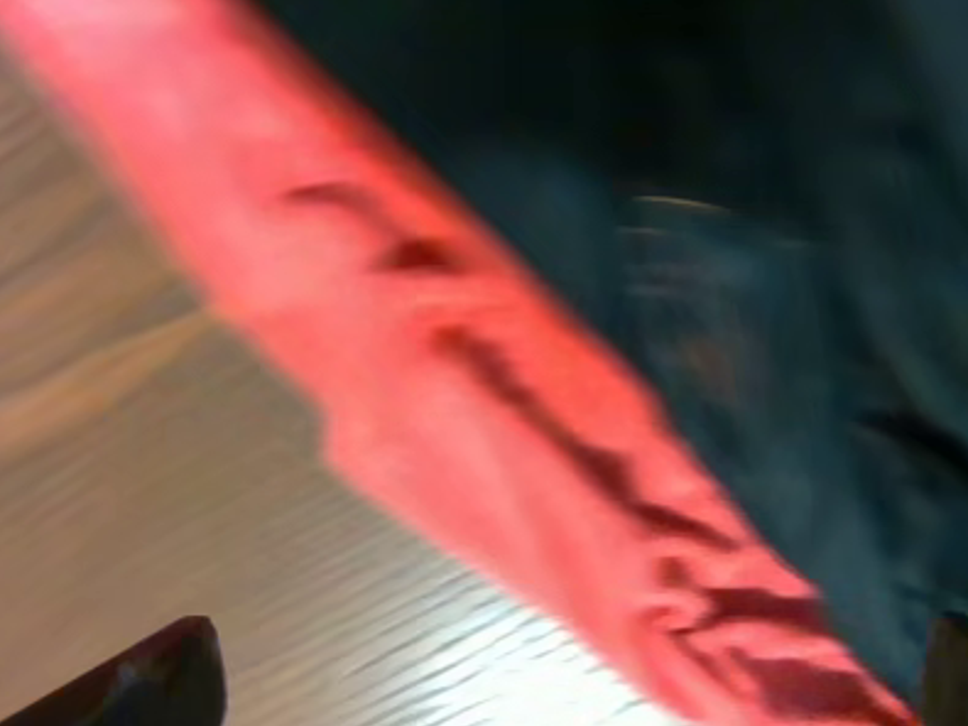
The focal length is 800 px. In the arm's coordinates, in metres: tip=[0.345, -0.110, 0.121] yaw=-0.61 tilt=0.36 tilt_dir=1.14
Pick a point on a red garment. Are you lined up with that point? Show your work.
Red garment: at (501, 432)
Spot straight below the gripper: (598, 484)
Gap right in the picture ≈ -0.026 m
Gap up in the picture ≈ 0.014 m
Picture right, in the arm's axes = (cos(yaw), sin(yaw)) = (cos(-0.61), sin(-0.61)) = (0.820, -0.573)
Picture up, in the arm's axes = (-sin(yaw), cos(yaw)) = (0.573, 0.820)
Move = gap right × picture right + gap up × picture up = -0.026 × (0.820, -0.573) + 0.014 × (0.573, 0.820) = (-0.013, 0.026) m
Goal = tip + move = (0.345, -0.110) + (-0.013, 0.026) = (0.332, -0.084) m
Length of the move = √((-0.013)² + 0.026²) = 0.029 m
Lined up (within 0.02 m)? 0.029 ≥ 0.02, so no
